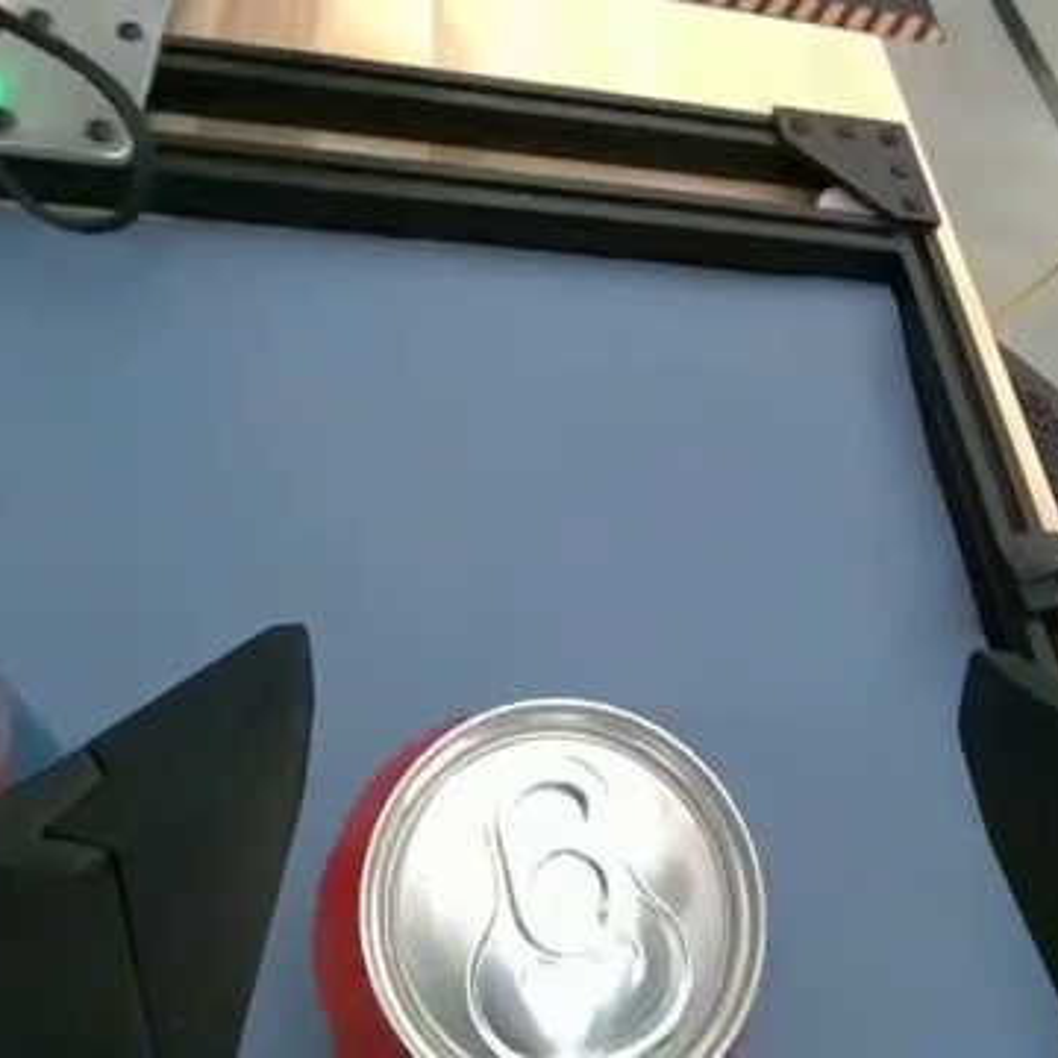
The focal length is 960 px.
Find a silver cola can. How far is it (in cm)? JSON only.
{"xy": [565, 880], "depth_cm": 12.3}
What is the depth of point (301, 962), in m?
0.217
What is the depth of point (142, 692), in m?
0.241
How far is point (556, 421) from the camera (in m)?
0.309
